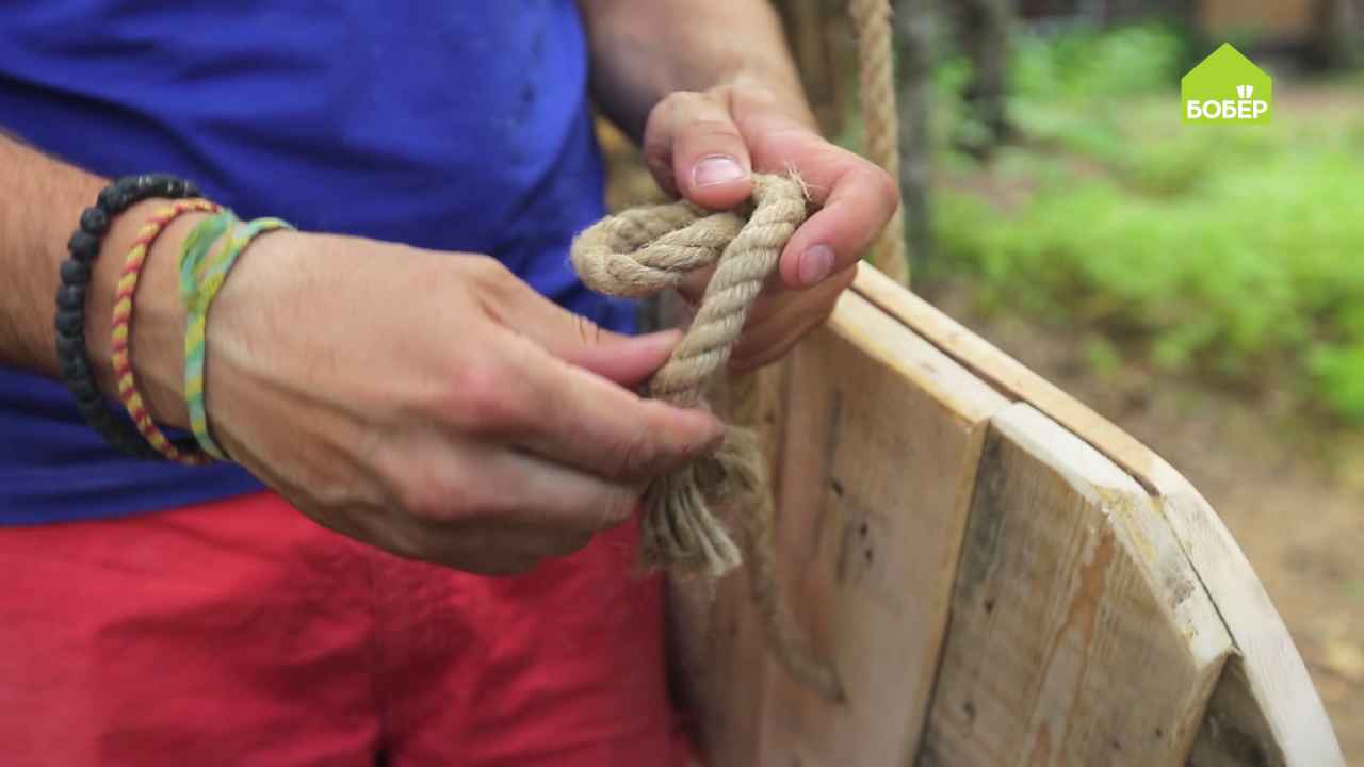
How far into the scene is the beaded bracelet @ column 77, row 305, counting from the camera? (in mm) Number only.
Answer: 436
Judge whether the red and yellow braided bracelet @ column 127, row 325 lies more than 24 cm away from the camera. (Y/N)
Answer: Y.
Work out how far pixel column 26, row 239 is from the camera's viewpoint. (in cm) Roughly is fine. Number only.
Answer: 45
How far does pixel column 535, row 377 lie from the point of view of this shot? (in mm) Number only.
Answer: 406
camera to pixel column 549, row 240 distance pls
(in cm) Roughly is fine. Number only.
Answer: 60
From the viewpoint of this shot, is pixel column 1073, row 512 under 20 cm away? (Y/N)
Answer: N.
